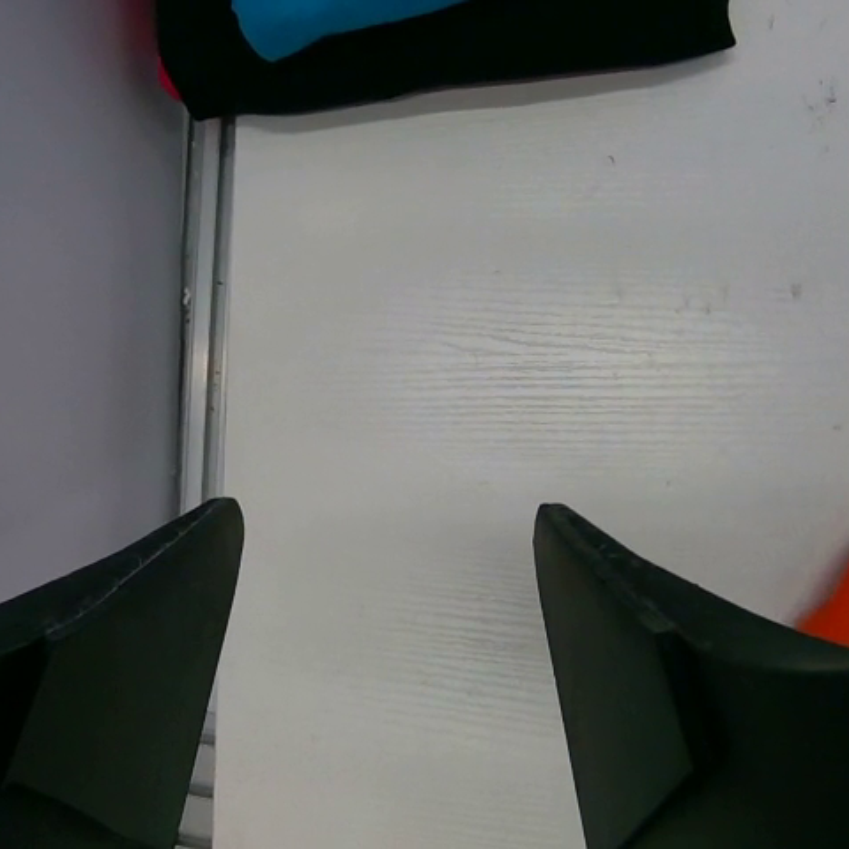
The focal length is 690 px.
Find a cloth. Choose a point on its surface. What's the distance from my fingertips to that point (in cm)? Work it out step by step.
Where the fingertips would meet: at (386, 514), depth: about 14.9 cm
Cloth: at (473, 43), depth: about 30.4 cm
Ahead = object depth - fingertip depth = 30.4 - 14.9 = 15.5 cm
Right of the fingertips: about 3.2 cm
Down from the fingertips: about -19.1 cm
Distance = sqrt(ahead^2 + right^2 + down^2) = sqrt(15.5^2 + 3.2^2 + (-19.1)^2) = 24.8 cm
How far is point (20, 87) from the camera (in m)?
0.29
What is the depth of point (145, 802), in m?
0.10
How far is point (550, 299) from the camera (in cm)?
32.9
